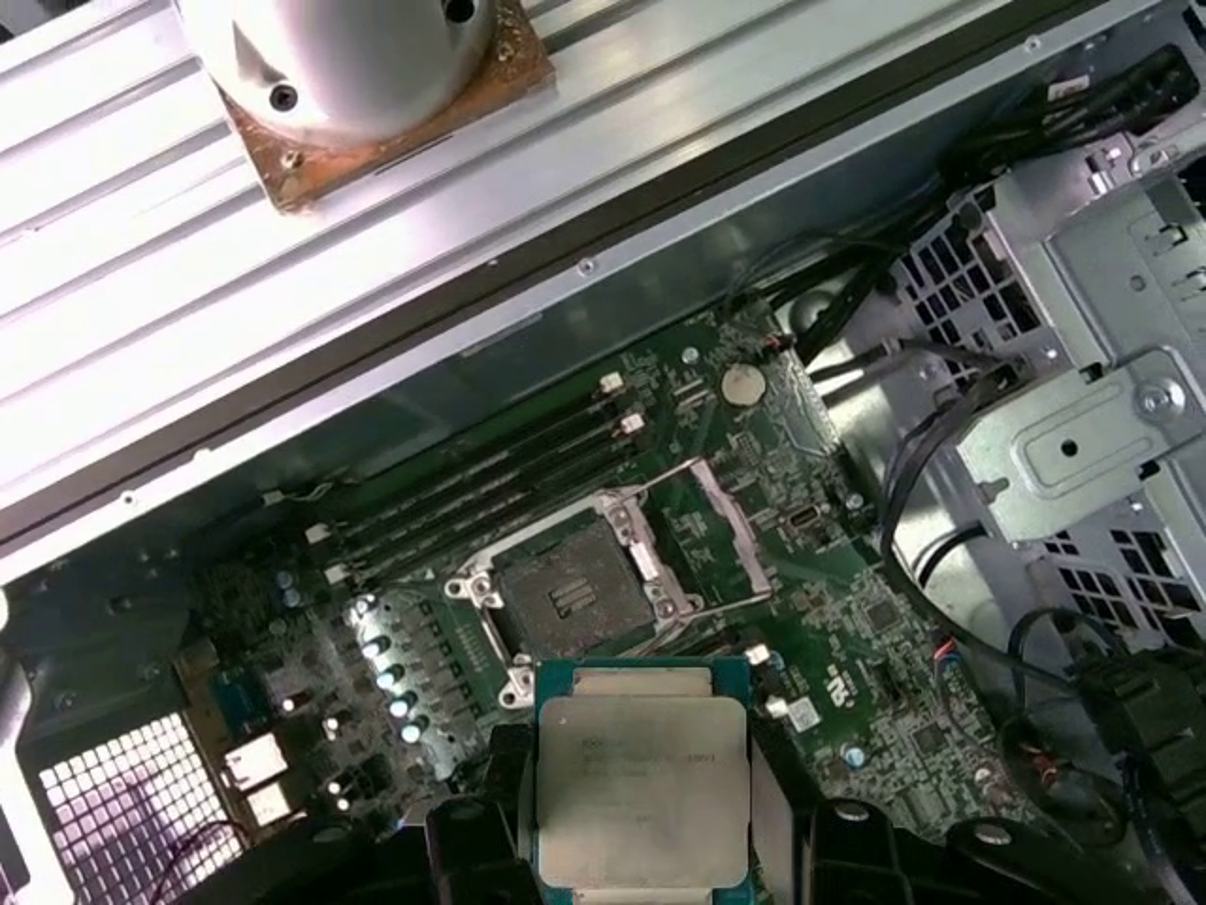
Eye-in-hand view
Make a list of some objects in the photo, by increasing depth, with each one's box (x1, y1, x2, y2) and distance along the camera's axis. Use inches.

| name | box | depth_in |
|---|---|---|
| black cable | [1121, 758, 1200, 905] | 10.2 |
| black cable | [1006, 607, 1127, 709] | 12.8 |
| black cable | [995, 698, 1127, 848] | 12.9 |
| green motherboard | [202, 309, 1027, 839] | 13.6 |
| black cable | [918, 522, 987, 588] | 13.6 |
| black cable | [808, 337, 1002, 383] | 14.3 |

